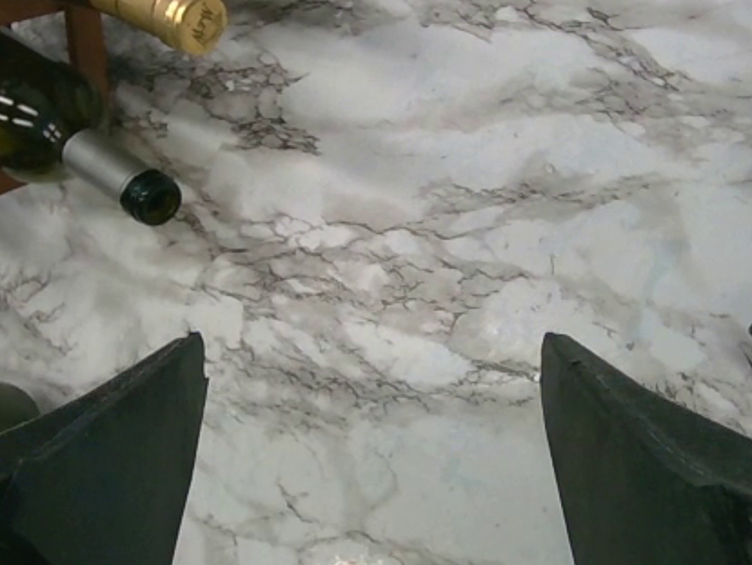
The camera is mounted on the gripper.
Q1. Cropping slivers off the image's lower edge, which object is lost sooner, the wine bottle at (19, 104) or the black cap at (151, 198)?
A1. the black cap

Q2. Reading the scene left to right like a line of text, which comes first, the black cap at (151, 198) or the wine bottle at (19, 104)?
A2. the wine bottle

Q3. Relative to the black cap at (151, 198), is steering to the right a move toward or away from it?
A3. away from

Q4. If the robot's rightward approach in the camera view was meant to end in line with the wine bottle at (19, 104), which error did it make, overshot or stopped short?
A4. overshot

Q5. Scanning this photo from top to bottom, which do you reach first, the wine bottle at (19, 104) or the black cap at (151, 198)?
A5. the wine bottle

